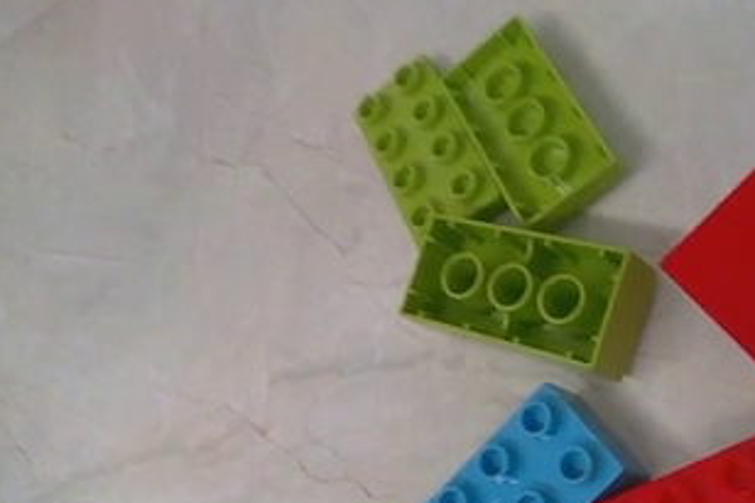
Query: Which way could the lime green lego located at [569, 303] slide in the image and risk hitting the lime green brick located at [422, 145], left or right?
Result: left
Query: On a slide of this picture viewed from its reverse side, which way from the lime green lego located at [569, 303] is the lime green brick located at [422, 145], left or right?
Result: right
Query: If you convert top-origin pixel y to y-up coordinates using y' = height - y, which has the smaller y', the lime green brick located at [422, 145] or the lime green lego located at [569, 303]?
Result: the lime green lego
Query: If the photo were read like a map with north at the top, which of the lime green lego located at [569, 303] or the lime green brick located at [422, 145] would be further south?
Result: the lime green lego
